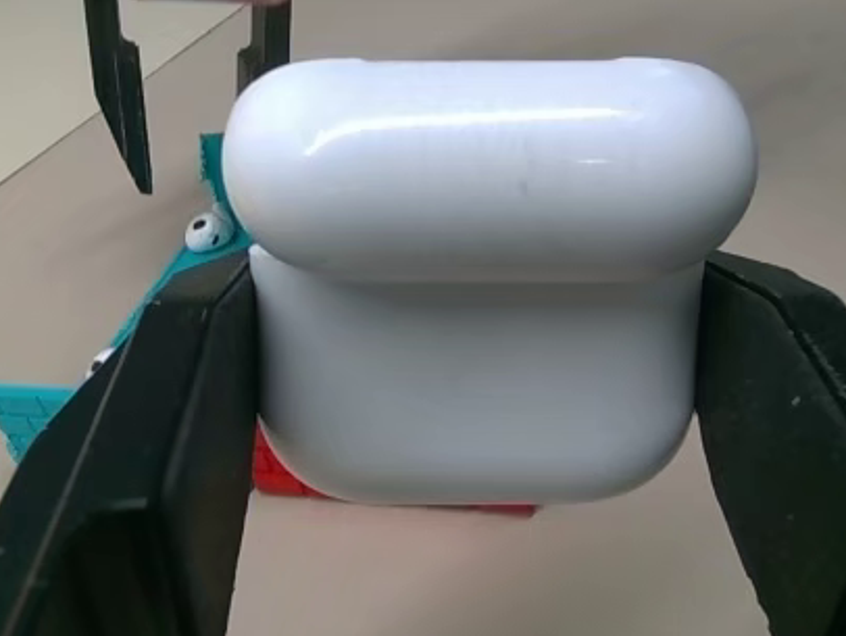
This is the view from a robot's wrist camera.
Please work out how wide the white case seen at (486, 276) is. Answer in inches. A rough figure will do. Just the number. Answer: 2
